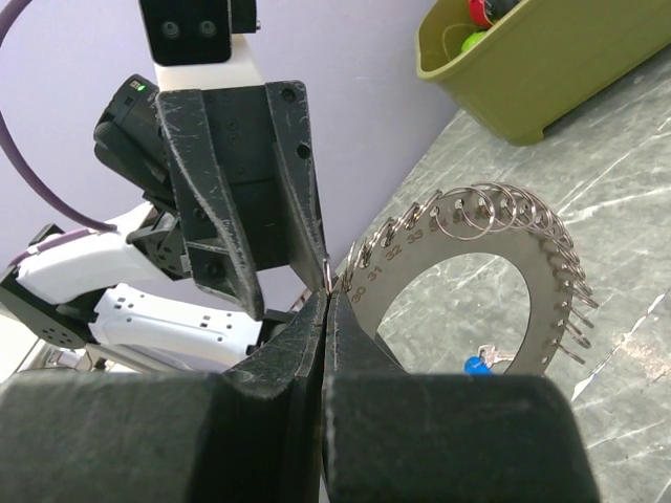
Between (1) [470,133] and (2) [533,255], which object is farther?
(1) [470,133]

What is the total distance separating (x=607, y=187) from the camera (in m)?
0.419

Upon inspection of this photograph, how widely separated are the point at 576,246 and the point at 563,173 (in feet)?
0.362

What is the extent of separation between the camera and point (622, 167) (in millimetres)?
417

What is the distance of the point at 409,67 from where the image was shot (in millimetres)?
747

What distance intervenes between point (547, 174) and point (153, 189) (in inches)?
17.10

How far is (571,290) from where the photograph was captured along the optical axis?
0.180 metres

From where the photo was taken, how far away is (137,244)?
35.4 centimetres

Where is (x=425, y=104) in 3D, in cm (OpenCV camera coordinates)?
(15.5, -27.4, 77.7)

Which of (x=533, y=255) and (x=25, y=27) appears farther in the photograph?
(x=25, y=27)

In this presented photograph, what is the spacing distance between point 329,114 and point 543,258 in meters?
0.624

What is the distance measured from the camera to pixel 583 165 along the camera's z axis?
0.459 meters

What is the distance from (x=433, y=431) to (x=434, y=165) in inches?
28.54

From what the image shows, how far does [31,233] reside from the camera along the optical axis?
0.624 m

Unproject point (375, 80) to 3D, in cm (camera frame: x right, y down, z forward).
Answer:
(5.8, -30.4, 73.8)

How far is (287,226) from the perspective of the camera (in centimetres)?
21.5
